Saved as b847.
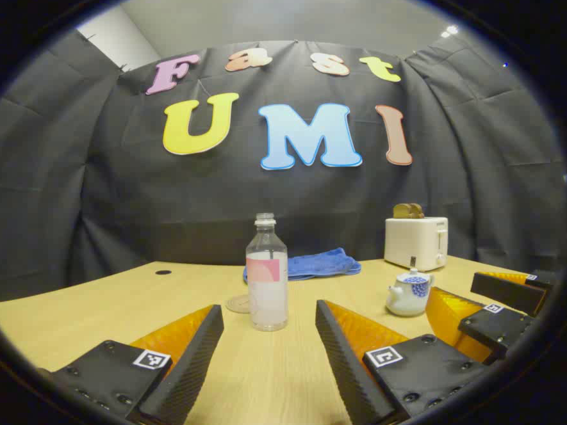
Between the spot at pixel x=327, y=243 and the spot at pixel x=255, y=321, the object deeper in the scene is the spot at pixel x=327, y=243.
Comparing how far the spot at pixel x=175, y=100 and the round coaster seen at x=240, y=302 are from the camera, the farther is the spot at pixel x=175, y=100.
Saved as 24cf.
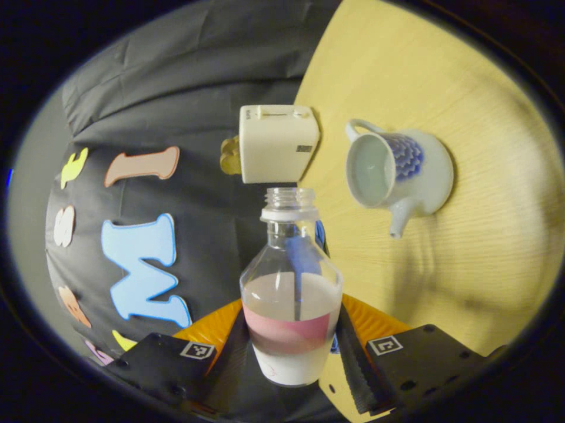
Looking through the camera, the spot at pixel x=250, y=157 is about 0.376 metres away.
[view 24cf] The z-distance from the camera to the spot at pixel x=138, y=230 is 0.439 metres.
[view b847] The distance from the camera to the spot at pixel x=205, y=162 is 0.721 metres.
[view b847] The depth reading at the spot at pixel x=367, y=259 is 0.716 metres.
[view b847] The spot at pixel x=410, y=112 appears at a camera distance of 0.745 metres.
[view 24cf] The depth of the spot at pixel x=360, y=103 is 0.199 metres.
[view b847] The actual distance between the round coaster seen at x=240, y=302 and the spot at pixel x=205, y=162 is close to 0.586 metres.
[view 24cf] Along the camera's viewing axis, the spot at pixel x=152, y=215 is 0.459 metres out.
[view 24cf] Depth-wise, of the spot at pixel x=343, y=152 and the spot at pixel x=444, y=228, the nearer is the spot at pixel x=444, y=228.
